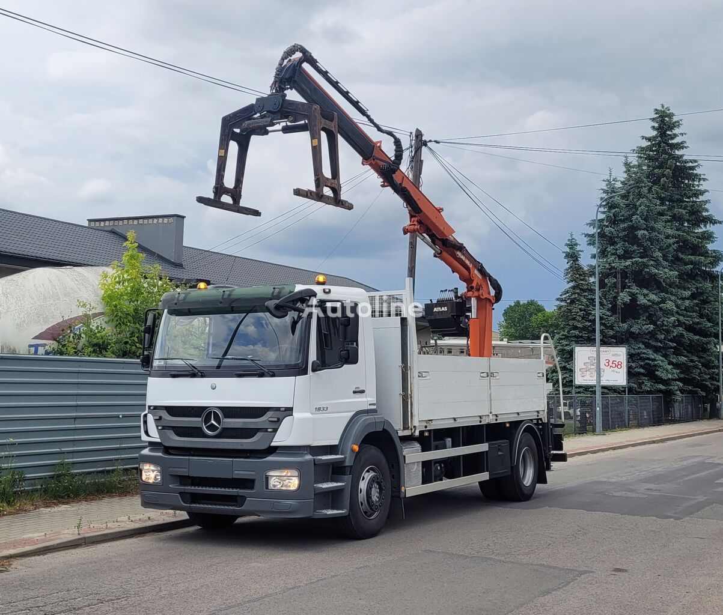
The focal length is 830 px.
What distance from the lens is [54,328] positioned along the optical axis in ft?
45.1

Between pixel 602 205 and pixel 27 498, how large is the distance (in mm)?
35365

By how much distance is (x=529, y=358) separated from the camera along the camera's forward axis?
1339 centimetres

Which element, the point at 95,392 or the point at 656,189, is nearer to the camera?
the point at 95,392

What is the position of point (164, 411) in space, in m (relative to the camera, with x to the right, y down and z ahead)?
(-2.10, 1.10, 8.80)

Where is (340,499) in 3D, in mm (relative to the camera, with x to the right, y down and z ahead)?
(-216, 1980, 8484)

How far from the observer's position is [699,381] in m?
43.4

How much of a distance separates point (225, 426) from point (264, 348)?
880 millimetres

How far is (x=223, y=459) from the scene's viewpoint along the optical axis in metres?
8.38

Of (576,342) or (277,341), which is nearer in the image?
(277,341)

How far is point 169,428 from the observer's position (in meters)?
8.75

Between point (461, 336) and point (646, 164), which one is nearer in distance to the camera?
point (461, 336)

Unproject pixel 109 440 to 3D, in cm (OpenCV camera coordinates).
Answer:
(-367, 194, 1202)

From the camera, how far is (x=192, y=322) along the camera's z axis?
355 inches

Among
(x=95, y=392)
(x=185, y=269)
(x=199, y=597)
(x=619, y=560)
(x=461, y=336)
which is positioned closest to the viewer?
(x=199, y=597)

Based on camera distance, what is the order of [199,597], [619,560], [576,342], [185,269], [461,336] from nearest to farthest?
[199,597] < [619,560] < [461,336] < [185,269] < [576,342]

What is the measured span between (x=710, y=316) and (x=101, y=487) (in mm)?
39889

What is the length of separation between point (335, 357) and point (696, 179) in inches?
1551

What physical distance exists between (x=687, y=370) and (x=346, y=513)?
1483 inches

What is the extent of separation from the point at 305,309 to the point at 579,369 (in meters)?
27.7

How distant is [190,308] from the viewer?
9062mm

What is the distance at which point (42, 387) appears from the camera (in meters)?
11.0

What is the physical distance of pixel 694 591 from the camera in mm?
6828
